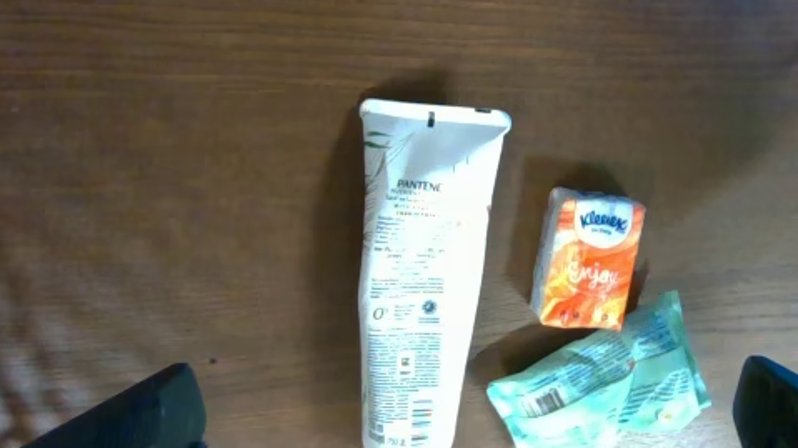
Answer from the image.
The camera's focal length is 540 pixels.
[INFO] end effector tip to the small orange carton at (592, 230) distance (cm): 20.9
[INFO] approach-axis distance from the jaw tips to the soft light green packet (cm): 16.2
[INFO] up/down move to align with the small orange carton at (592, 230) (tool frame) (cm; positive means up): -7.2
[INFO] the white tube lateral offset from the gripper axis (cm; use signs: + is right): -1.9
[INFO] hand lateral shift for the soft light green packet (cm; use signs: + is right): 8.4
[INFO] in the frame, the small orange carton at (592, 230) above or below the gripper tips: above
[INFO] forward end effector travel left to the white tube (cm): 17.7
